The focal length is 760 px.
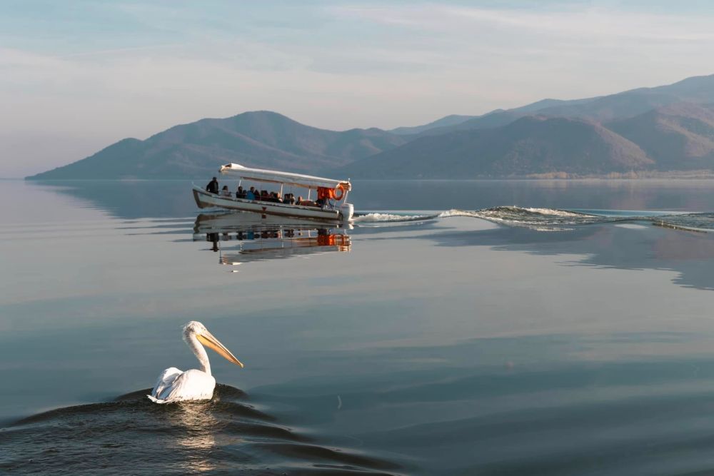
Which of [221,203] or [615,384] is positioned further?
[221,203]

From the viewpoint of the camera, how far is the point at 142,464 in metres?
9.91

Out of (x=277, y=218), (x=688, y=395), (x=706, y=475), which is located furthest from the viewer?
(x=277, y=218)

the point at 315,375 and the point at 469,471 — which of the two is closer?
the point at 469,471

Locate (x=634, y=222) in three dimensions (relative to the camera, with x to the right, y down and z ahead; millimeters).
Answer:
(19522, -1106, 53562)

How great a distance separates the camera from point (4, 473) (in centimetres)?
959

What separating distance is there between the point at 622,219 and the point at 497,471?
48.9 meters

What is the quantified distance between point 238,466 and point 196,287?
15.6 m

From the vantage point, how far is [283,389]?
13.7 m

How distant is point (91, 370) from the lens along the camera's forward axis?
594 inches

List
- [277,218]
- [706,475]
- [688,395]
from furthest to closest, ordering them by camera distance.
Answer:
[277,218] → [688,395] → [706,475]

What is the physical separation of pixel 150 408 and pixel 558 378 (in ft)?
24.0

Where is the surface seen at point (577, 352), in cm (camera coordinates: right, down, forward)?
(463, 240, 1598)

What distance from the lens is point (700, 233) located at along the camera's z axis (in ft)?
149

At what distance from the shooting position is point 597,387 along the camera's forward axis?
1356 cm

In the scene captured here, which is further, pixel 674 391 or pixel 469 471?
pixel 674 391

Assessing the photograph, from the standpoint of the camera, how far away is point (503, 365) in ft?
49.6

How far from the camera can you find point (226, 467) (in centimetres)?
992

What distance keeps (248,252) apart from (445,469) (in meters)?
26.4

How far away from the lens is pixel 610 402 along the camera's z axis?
12.7 m

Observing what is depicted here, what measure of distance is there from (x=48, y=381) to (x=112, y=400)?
207 centimetres

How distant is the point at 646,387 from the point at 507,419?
10.3ft

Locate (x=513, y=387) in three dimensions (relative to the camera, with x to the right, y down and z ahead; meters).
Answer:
(2.80, 2.68, 13.62)
